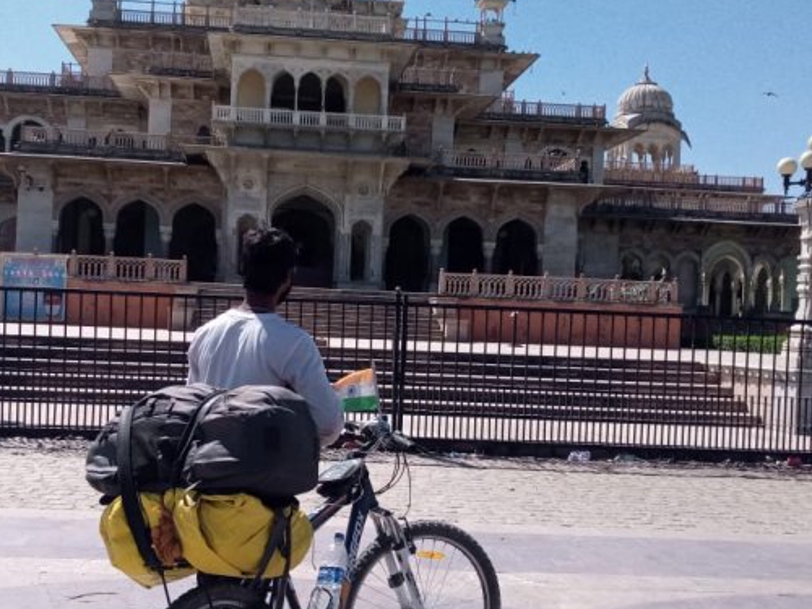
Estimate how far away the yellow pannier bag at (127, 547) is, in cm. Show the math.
Edges: (119, 497), (158, 586)
Physical span ≈ 28.5 cm
Apparent span = √((158 − 119)² + (586 − 497)²) = 97 px
Focal length ≈ 900 px
Distance from the camera = focal length × physical span ÷ apparent span = 900 × 28.5 ÷ 97 = 264.4 cm
